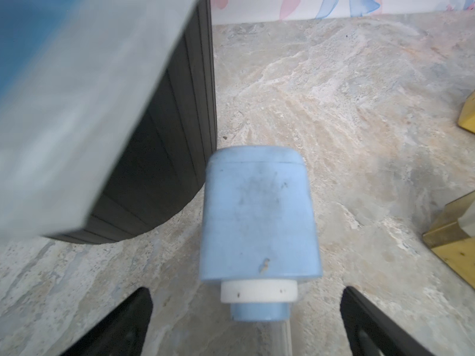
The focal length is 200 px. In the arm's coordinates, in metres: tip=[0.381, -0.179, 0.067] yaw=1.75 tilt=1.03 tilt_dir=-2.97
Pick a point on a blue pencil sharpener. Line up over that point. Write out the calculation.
Blue pencil sharpener: pixel (258, 216)
Spot straight below the gripper: (247, 293)
Error right in the image ≈ 0.005 m
Error up in the image ≈ 0.027 m
Image right, in the arm's axes = (cos(yaw), sin(yaw)) = (cos(1.75), sin(1.75)) = (-0.178, 0.984)
Image up, in the arm's axes = (-sin(yaw), cos(yaw)) = (-0.984, -0.178)
Move = error right × image right + error up × image up = 0.005 × (-0.178, 0.984) + 0.027 × (-0.984, -0.178) = (-0.027, 0.000) m
Target = tip + move = (0.381, -0.179) + (-0.027, 0.000) = (0.354, -0.179) m
Length of the move = √((-0.027)² + 0.000²) = 0.027 m
Lined up to begin with (within 0.02 m)? 0.027 ≥ 0.02, so no
